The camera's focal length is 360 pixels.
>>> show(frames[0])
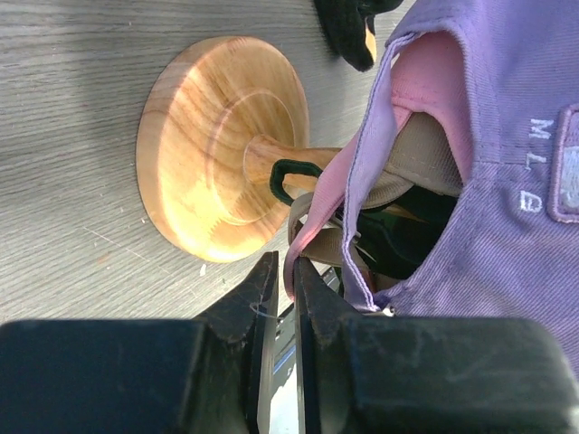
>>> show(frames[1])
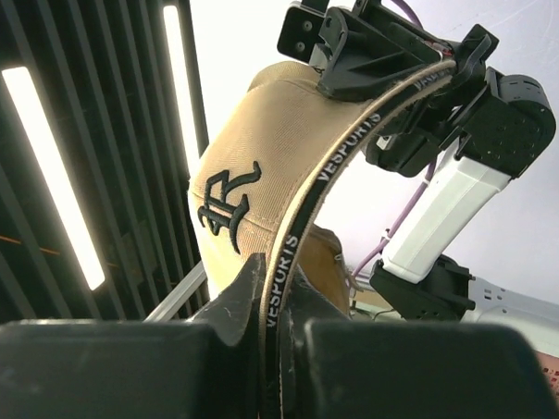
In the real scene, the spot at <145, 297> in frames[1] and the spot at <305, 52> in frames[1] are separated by 257.3 cm, point to point.
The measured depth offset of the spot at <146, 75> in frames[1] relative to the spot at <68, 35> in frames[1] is 48.1 cm.
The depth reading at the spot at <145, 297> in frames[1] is 257.5 cm.
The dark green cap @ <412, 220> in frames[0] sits 16.5 cm from the camera.
